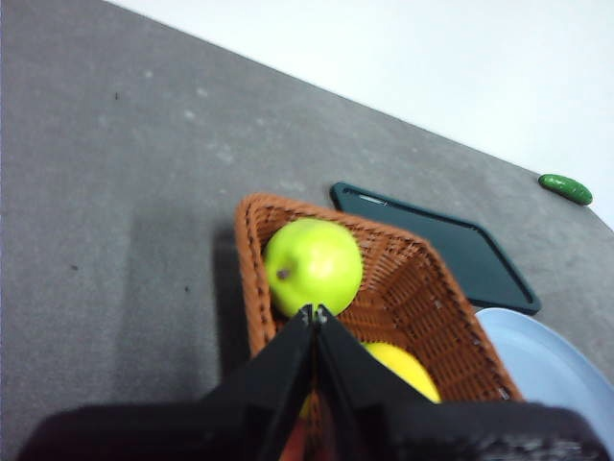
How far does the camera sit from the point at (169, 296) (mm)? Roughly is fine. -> About 300 millimeters.
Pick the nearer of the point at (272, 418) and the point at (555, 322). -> The point at (272, 418).
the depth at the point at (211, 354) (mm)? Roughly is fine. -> About 281 millimeters.
